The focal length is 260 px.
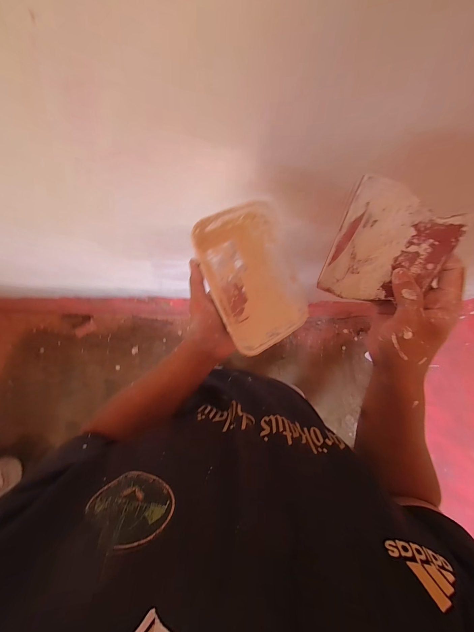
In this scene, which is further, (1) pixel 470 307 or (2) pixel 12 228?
(2) pixel 12 228

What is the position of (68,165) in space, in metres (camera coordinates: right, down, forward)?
(-0.808, -0.722, 1.268)

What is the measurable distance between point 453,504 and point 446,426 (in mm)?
310

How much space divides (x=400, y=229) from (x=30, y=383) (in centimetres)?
171.1

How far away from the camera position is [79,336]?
1.430 m

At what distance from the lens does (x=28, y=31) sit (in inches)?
38.90

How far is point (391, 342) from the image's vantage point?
0.267 metres

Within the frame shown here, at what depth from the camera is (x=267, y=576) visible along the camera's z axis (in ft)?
1.186

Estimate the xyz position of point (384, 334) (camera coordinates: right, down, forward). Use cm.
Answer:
(15.1, 1.9, 27.2)

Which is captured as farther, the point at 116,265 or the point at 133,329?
the point at 116,265

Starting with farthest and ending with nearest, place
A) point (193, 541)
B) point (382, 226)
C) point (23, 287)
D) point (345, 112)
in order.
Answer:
point (23, 287)
point (345, 112)
point (193, 541)
point (382, 226)

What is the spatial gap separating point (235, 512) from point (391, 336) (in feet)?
1.150

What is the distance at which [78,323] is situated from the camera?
4.738 ft

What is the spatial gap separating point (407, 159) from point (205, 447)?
1463 millimetres

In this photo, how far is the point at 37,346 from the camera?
142.2 cm

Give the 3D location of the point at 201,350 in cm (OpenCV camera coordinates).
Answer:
(-4.9, 4.8, 36.2)

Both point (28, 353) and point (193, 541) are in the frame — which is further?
point (28, 353)

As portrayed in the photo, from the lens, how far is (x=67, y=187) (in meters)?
1.337

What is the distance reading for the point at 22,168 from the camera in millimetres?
1204

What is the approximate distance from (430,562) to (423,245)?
0.838ft

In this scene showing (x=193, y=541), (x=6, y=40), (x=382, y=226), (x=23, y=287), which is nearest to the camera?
(x=382, y=226)

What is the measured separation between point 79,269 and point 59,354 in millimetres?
560

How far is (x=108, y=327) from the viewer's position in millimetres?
1454
